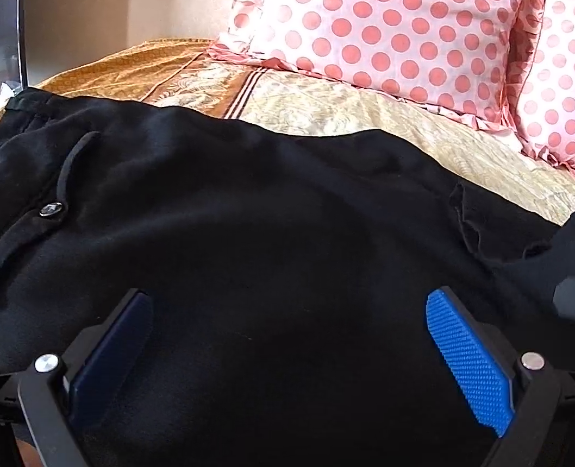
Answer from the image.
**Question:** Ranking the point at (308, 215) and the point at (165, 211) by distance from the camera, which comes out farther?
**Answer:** the point at (308, 215)

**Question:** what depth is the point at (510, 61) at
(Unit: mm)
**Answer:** around 462 millimeters

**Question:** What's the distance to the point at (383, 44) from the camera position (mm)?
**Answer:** around 408 millimeters

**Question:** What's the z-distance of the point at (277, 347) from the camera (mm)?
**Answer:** around 135 millimeters

